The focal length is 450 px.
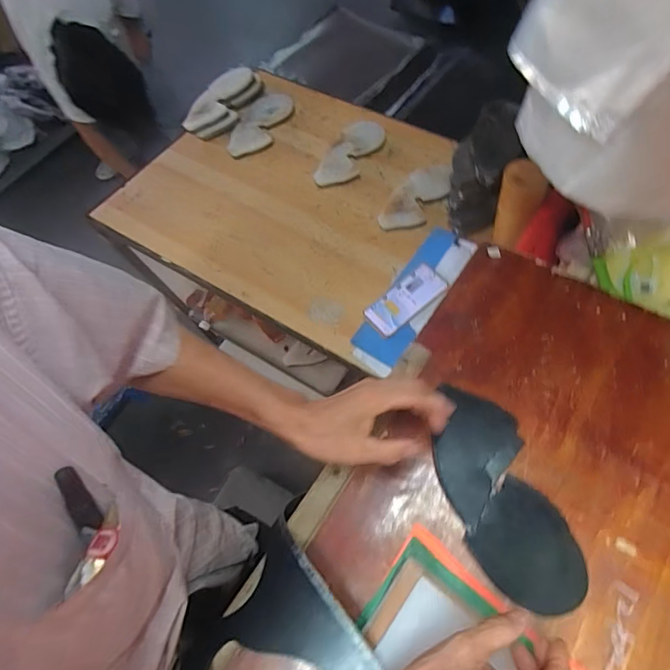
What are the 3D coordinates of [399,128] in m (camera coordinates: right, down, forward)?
(0.162, -0.511, 1.064)

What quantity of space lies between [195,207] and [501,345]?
0.802m

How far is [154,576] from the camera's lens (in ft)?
1.226

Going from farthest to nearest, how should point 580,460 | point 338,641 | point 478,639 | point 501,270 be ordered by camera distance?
point 501,270, point 580,460, point 338,641, point 478,639

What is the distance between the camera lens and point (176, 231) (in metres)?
1.064

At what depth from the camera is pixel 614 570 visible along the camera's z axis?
448 millimetres

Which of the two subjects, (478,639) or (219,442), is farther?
(219,442)

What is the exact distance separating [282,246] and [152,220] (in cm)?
32.7

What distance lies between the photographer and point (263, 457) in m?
1.598

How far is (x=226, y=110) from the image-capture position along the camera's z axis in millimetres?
1142

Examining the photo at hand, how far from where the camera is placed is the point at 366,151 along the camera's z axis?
3.450 feet

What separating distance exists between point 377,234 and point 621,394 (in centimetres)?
58.3

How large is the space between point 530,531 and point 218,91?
116.0 cm

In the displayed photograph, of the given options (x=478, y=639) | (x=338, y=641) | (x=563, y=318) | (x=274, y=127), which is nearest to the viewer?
(x=478, y=639)

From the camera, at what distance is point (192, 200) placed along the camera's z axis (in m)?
1.095

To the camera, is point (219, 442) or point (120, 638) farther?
point (219, 442)

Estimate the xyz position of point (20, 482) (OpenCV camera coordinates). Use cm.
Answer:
(-16.8, 7.8, 28.6)

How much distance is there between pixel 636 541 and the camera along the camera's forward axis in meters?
0.453

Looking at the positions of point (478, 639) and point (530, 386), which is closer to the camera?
point (478, 639)

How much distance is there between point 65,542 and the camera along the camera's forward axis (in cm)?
32.0

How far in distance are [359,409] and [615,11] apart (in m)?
0.378

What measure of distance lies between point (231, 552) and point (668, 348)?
610mm

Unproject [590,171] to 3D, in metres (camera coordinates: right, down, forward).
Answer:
(0.226, -0.145, 0.359)
